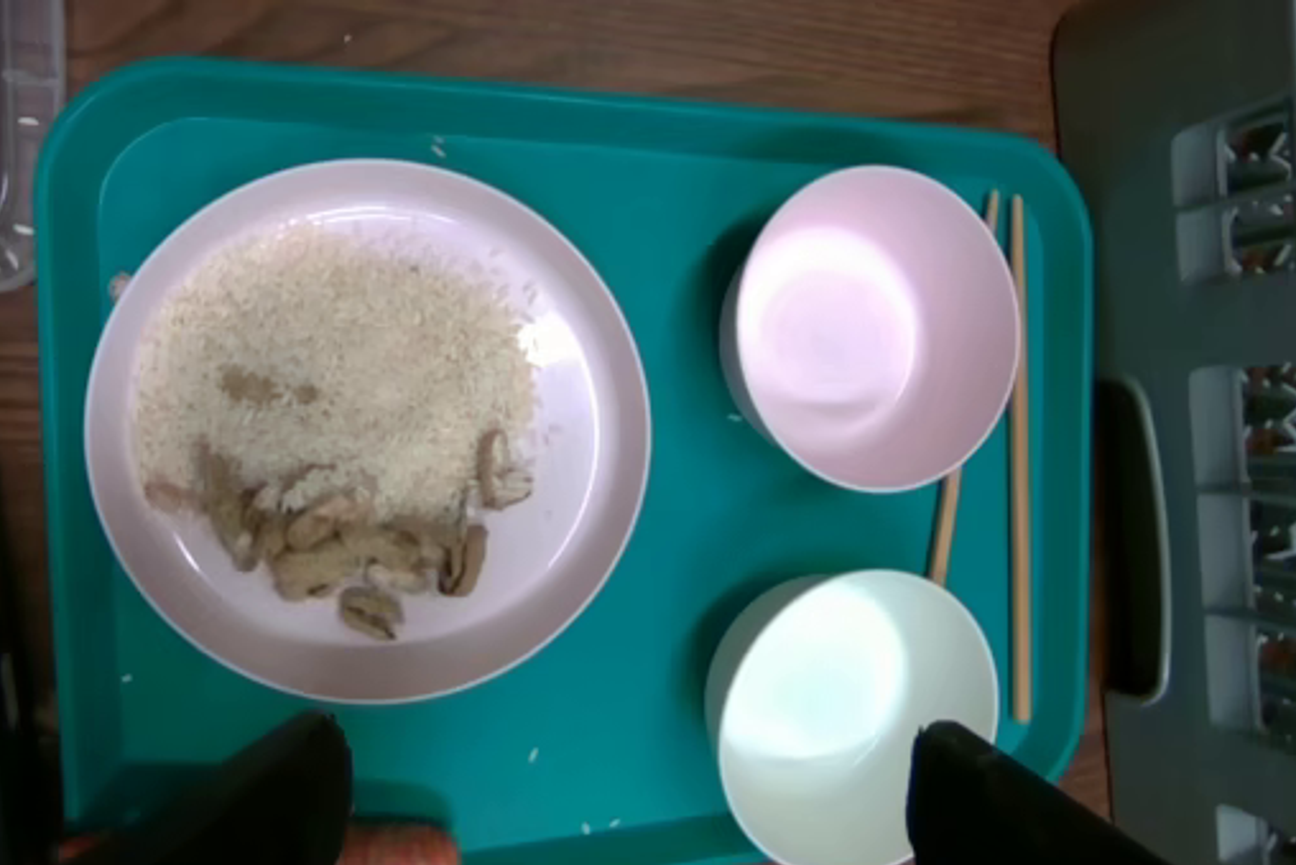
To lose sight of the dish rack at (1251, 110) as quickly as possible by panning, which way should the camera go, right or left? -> Left
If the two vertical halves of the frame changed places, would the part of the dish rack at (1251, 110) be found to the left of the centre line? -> Yes
